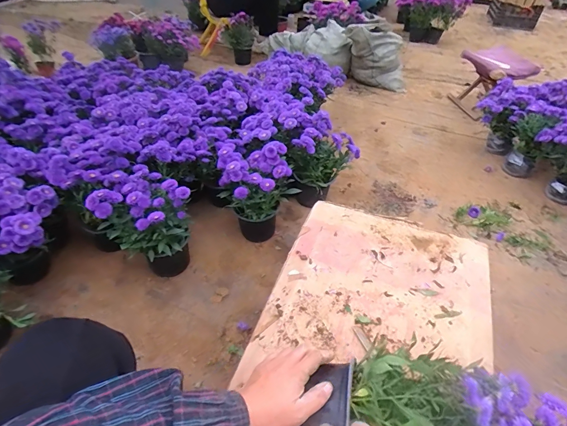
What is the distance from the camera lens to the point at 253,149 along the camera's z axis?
3.763ft

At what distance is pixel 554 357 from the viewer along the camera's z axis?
2.888 feet

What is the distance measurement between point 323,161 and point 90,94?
1176 millimetres

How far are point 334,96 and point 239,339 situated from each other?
5.354 ft

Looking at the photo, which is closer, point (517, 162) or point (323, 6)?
point (517, 162)

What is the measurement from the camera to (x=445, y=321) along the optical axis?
70.2 cm

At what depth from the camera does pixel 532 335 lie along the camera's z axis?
926 mm

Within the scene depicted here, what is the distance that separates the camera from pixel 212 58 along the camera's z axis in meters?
2.68

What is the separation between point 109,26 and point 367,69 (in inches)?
63.52

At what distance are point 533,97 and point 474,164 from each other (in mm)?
357

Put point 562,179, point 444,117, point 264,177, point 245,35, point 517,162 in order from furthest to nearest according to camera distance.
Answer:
point 245,35
point 444,117
point 517,162
point 562,179
point 264,177

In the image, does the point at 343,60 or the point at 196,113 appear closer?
the point at 196,113

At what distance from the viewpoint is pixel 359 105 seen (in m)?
2.04

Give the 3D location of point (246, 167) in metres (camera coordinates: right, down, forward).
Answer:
(-0.114, -0.139, 1.055)

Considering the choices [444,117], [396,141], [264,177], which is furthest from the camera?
[444,117]

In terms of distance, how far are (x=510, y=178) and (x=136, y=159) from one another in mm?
1551

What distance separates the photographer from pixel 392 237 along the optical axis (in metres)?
0.89

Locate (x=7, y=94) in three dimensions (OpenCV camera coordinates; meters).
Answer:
(-1.048, -0.449, 1.300)

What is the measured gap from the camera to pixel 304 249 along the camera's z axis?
33.41 inches

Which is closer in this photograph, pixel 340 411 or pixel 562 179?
pixel 340 411

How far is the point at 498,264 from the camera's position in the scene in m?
1.14

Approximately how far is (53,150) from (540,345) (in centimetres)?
152.0

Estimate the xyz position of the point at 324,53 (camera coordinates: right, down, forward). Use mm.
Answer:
(260, -1008, 2165)
